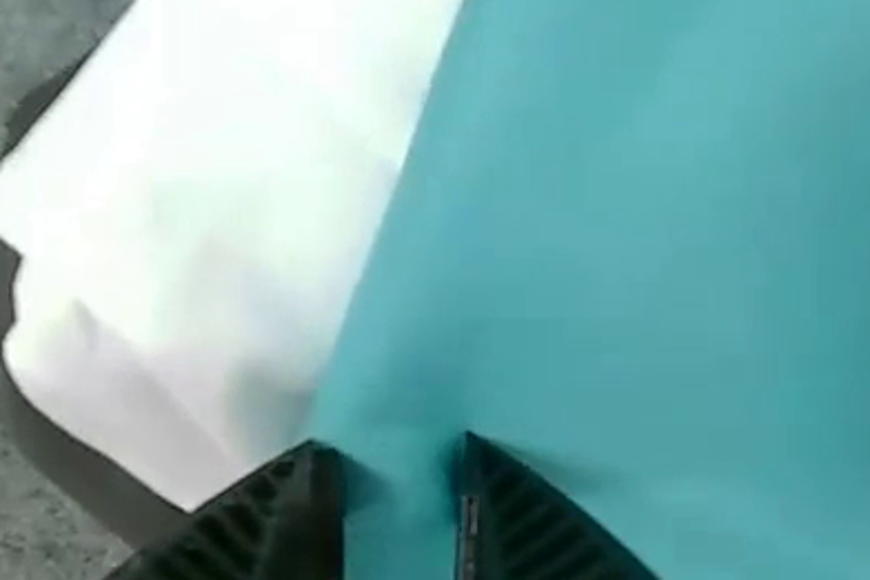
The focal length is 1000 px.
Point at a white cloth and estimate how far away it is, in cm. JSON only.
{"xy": [194, 198], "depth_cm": 13.0}
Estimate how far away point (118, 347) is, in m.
0.13
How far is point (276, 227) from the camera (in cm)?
13.5
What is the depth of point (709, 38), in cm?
12.8
